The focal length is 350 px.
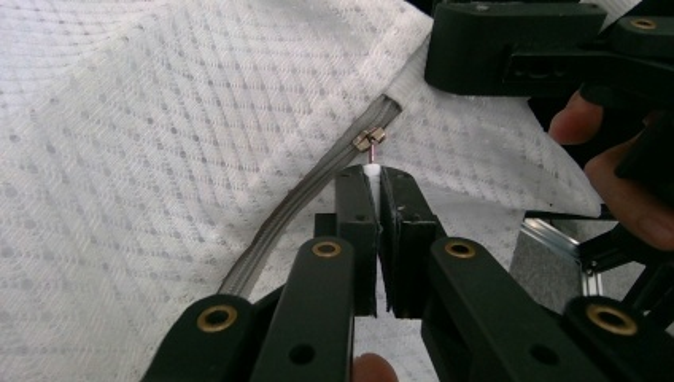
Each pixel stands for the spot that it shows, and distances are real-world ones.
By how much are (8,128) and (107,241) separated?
0.05 metres

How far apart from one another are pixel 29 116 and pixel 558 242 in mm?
1355

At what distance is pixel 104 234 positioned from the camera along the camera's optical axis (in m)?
0.11

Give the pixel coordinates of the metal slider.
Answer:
(367, 140)

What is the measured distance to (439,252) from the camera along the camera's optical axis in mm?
69

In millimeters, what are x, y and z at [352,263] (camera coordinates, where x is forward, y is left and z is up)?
(67, -3, -14)

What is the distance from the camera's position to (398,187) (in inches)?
3.51

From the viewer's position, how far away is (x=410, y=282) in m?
0.08

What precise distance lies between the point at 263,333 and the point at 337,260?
0.063ft

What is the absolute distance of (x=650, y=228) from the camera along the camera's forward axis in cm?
12.9

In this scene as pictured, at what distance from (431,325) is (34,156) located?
126 mm

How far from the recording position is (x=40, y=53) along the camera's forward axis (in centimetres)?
12.8

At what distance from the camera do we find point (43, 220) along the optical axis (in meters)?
0.10

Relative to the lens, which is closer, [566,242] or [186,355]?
[186,355]

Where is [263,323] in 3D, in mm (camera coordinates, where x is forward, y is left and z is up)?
(61, 13, -24)

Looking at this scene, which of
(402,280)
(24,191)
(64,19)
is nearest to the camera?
(402,280)

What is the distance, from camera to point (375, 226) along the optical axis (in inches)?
3.06

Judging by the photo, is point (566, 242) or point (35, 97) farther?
point (566, 242)
